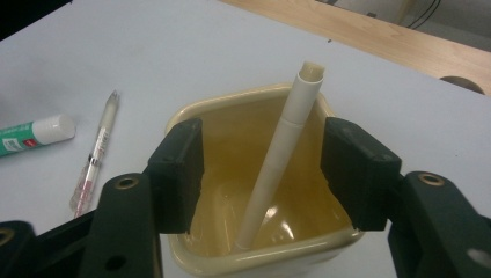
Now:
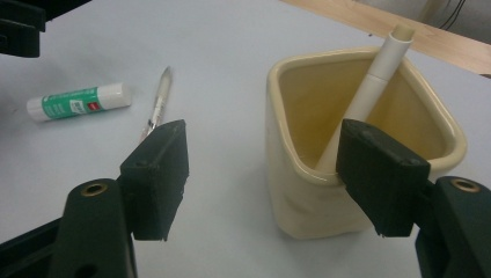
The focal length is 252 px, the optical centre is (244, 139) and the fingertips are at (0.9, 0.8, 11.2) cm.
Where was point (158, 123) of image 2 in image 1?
[101, 157]
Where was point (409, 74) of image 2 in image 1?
[322, 114]
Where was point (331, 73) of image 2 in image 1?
[248, 114]
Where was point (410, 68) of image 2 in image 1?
[324, 107]
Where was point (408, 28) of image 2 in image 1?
[315, 67]
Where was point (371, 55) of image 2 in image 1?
[286, 93]
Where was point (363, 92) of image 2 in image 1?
[278, 137]
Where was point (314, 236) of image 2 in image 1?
out of view
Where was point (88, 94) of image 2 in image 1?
[23, 130]
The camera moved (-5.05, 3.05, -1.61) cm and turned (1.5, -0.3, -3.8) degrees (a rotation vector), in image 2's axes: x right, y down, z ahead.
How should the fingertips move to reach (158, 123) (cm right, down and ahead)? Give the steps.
Match in image 1: (101, 157)
Lens distortion: small
Corrected for the turn = (101, 157) rotated by (-1.5, 0.3, 3.8) degrees = (101, 154)
Parallax in x = 101 − 158 = -57 px
Pixels from centre = 101 − 244 = -143 px
Depth = (focal length × move right − pixels from centre × move ahead) / parallax = (252 × (-5.05) − (-143) × (-1.61)) / (-57) = (-1272.6 − 230.23) / (-57) = -1502.83 / (-57) = 26.4 cm
Right of the camera = (x − centre x) × depth / focal length = (158 − 244) × 26.4 / 252 = -9.0 cm
Down from the camera = (y − centre y) × depth / focal length = (123 − 139) × 26.4 / 252 = -1.7 cm
Offset = (right, down, depth) − fingertips = (-9.0, -1.7, 26.4) − (0.9, 0.8, 11.2) = (-9.9, -2.5, 15.2) cm
Is that point where the fingertips would close? no
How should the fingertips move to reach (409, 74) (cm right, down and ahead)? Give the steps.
Match in image 1: (322, 114)
Lens distortion: small
Corrected for the turn = (322, 114) rotated by (-1.5, 0.3, 3.8) degrees = (325, 126)
Parallax in x = 325 − 409 = -84 px
Pixels from centre = 325 − 244 = 81 px
Depth = (focal length × move right − pixels from centre × move ahead) / parallax = (252 × (-5.05) − 81 × (-1.61)) / (-84) = (-1272.6 − (-130.41)) / (-84) = -1142.19 / (-84) = 13.6 cm
Right of the camera = (x − centre x) × depth / focal length = (409 − 244) × 13.6 / 252 = 8.9 cm
Down from the camera = (y − centre y) × depth / focal length = (74 − 139) × 13.6 / 252 = -3.5 cm
Offset = (right, down, depth) − fingertips = (8.9, -3.5, 13.6) − (0.9, 0.8, 11.2) = (8.0, -4.3, 2.4) cm
Is that point where the fingertips would close? no
